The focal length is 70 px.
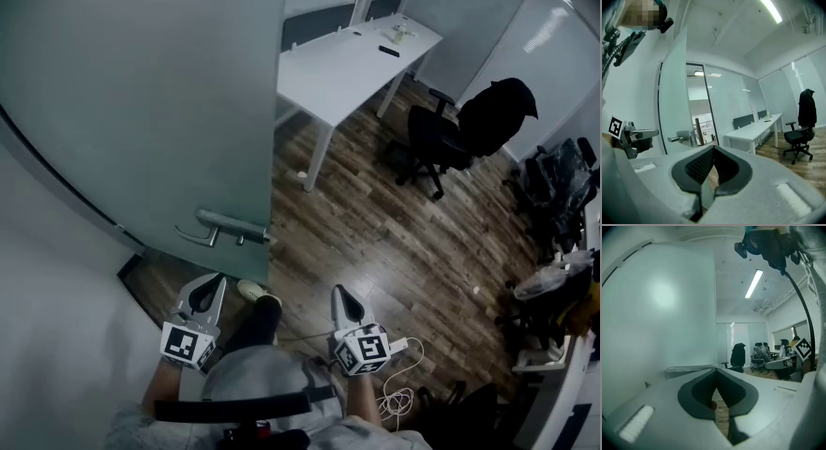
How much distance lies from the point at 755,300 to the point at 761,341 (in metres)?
2.19

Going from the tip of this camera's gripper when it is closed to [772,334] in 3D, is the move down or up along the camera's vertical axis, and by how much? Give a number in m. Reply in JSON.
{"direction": "up", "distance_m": 0.229}

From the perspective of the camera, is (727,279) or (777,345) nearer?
(727,279)

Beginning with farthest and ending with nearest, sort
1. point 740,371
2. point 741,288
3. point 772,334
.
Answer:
point 772,334 > point 741,288 > point 740,371

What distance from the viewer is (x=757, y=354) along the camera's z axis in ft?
8.09

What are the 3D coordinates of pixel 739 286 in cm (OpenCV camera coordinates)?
(106.8, -219.6, 221.3)

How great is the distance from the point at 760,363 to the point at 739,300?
3.22 meters

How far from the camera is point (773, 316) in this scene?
2671 mm

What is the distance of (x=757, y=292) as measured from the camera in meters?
2.29

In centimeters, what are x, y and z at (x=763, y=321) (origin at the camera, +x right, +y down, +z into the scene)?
(266.6, -85.6, 298.7)

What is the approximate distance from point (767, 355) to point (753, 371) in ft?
2.65

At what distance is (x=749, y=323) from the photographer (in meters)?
3.07

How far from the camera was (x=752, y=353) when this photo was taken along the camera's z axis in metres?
2.74

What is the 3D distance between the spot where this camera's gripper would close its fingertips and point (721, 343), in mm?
2945

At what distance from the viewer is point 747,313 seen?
10.229 ft

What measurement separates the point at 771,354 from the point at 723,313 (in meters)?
2.90

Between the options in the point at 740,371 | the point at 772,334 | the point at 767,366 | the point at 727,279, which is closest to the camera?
the point at 767,366

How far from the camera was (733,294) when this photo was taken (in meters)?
2.75

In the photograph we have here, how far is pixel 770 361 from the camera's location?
1878 millimetres

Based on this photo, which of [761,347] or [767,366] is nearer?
[767,366]

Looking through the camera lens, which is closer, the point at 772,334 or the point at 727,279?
the point at 727,279

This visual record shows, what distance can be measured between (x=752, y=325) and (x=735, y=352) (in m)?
2.18

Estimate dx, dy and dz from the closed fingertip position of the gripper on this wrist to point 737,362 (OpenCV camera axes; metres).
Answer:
(0.579, 0.574, 1.454)

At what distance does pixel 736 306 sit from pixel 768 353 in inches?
106.99

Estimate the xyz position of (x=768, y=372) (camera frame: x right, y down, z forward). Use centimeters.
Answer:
(189.0, 123.4, 172.3)

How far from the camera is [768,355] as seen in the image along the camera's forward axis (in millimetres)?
1954
